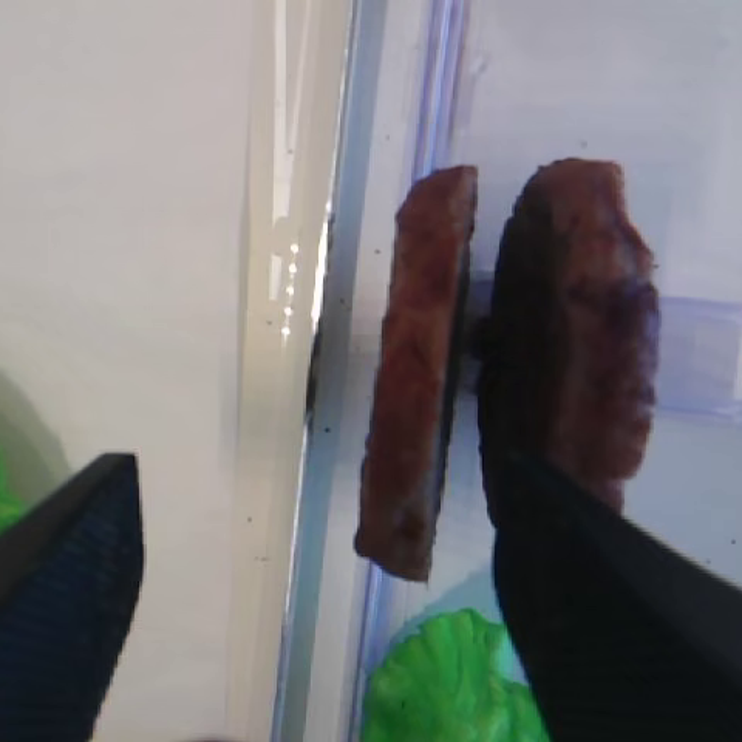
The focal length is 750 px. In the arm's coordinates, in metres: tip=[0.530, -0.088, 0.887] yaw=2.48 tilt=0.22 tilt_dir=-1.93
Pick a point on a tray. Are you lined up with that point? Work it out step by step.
Tray: pixel (285, 309)
Where the gripper would land: (338, 376)
Gap right in the image ≈ -0.015 m
Gap up in the image ≈ 0.020 m
Image right, in the arm's axes = (cos(yaw), sin(yaw)) = (cos(2.48), sin(2.48)) = (-0.789, 0.614)
Image up, in the arm's axes = (-sin(yaw), cos(yaw)) = (-0.614, -0.789)
Move = gap right × image right + gap up × image up = -0.015 × (-0.789, 0.614) + 0.020 × (-0.614, -0.789) = (0.000, -0.025) m
New position = tip + move = (0.530, -0.088) + (0.000, -0.025) = (0.530, -0.113) m
Length of the move = √(0.000² + (-0.025)²) = 0.025 m
Lined up (within 0.02 m)? 0.025 ≥ 0.02, so no
